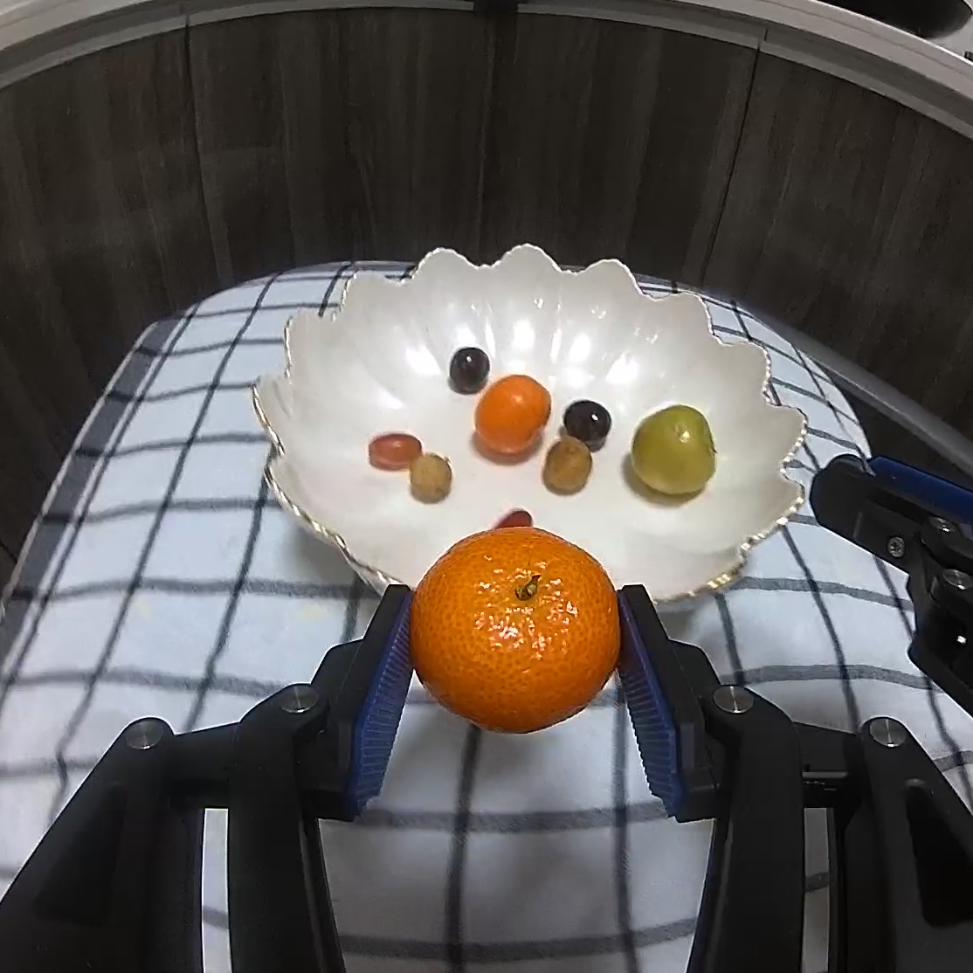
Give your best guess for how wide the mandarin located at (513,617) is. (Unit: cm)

About 4.1 centimeters

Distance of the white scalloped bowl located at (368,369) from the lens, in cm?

About 32.1 centimeters

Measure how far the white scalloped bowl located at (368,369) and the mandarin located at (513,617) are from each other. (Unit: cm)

About 25.6 centimeters

